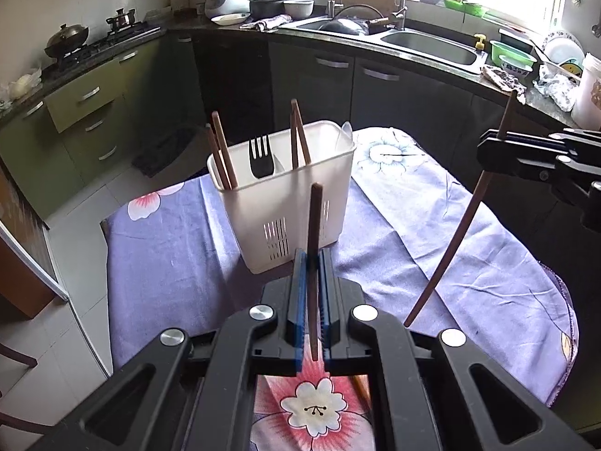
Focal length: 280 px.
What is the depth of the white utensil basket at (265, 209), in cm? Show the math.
Actual size ~ 13.5 cm
Edges: (228, 216), (351, 168)
Size in pixels = sqrt((351 - 228)**2 + (216 - 168)**2) = 132 px
Distance from the camera = focal length * actual size / size in pixels = 280 * 13.5 / 132 = 28.6 cm
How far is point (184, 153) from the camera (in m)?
1.752
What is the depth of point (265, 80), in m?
1.192
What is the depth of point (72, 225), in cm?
126.3
